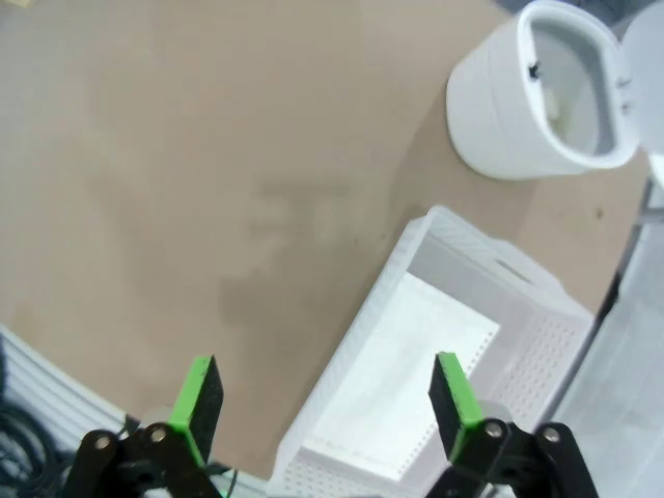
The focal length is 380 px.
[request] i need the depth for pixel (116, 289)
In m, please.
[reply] roughly 0.325 m
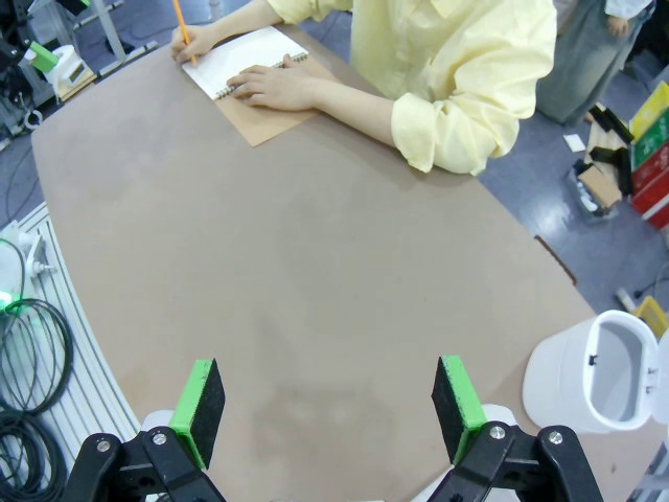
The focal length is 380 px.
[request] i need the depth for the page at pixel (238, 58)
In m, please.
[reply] roughly 0.644 m
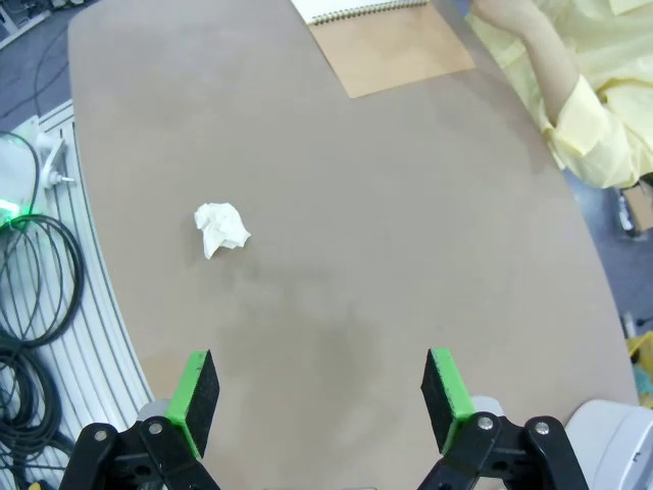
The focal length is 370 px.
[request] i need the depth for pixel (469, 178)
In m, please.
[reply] roughly 0.427 m
